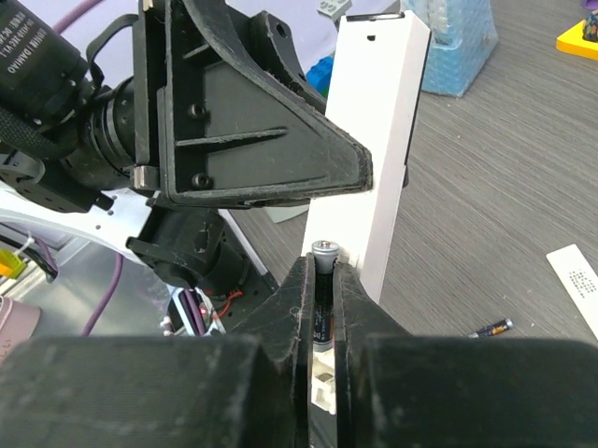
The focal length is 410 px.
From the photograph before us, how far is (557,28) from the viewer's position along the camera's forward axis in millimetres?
496

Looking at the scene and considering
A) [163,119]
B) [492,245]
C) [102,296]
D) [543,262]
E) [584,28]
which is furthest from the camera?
[102,296]

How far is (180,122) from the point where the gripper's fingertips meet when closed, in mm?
85

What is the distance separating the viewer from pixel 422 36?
0.463ft

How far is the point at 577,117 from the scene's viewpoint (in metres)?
0.426

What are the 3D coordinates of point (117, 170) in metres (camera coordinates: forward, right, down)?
(0.238, -0.103, -0.030)

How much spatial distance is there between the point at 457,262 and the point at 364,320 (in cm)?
35.6

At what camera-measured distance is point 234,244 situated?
541 millimetres

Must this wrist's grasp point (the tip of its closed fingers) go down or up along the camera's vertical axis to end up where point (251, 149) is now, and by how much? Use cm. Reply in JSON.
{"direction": "up", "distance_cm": 4.7}

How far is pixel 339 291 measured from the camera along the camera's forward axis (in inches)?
4.26

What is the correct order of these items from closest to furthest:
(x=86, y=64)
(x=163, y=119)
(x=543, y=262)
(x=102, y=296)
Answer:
1. (x=163, y=119)
2. (x=86, y=64)
3. (x=543, y=262)
4. (x=102, y=296)

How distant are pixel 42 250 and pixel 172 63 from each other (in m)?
0.653

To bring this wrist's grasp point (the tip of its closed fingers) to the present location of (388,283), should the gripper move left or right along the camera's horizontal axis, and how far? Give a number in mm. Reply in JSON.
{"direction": "right", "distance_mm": 88}

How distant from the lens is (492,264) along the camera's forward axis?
392 mm

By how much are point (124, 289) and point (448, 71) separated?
0.536 metres

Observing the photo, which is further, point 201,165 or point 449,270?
point 449,270

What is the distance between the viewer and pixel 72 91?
219 mm

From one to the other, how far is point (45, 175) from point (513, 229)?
404 millimetres

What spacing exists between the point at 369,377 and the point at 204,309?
1.696ft

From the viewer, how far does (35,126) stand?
0.726ft

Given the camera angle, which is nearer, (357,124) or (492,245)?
(357,124)

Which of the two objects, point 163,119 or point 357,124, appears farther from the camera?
point 163,119

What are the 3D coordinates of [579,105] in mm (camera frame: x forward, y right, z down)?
(432, 320, -135)

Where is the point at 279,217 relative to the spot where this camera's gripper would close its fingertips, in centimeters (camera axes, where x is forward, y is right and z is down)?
(38.5, -3.4, -2.5)

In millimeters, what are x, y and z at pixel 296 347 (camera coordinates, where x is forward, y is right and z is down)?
(69, 0, 21)

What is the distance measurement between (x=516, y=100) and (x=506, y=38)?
0.115m

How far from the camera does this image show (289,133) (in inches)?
6.03
